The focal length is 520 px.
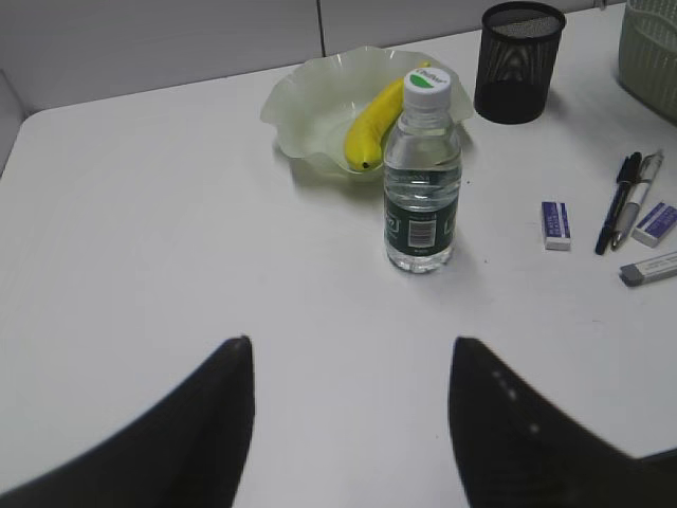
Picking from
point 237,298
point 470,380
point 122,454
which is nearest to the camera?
point 122,454

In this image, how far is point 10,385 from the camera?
404 millimetres

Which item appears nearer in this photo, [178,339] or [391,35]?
[178,339]

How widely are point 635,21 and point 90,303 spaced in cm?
59.7

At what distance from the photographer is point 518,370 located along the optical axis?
375mm

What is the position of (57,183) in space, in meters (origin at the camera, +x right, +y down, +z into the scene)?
(-0.308, -0.054, 0.574)

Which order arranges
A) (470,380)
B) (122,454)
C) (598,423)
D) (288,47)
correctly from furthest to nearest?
(288,47), (598,423), (470,380), (122,454)

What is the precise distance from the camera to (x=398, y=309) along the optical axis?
1.378 ft

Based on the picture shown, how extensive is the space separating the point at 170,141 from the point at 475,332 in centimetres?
41.1

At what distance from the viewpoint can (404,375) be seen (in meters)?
0.380

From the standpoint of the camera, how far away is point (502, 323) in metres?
0.403

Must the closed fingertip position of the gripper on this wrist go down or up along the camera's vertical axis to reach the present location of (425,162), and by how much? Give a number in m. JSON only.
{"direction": "up", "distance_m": 0.080}

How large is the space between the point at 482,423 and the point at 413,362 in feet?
0.982

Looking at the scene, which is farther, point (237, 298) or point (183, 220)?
point (183, 220)

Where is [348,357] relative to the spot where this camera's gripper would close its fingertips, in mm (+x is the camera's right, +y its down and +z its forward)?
(5, 62, 274)

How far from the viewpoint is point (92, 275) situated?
18.68 inches

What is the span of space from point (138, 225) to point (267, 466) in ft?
0.915

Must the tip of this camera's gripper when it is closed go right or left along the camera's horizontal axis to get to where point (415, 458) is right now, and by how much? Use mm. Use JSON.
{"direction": "right", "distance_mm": 47}

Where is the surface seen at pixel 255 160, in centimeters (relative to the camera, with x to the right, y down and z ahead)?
(-9.2, -8.0, 57.2)

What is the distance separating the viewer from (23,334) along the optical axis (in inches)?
17.16

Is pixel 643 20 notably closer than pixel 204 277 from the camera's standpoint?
No

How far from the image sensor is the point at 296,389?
0.380m

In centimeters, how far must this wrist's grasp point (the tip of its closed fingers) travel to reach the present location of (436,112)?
25.2

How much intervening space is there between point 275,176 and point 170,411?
1.557ft

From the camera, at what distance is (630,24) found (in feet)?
1.799

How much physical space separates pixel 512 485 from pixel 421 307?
0.341m

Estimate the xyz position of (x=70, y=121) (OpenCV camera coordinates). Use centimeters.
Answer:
(-33.8, -14.1, 66.0)
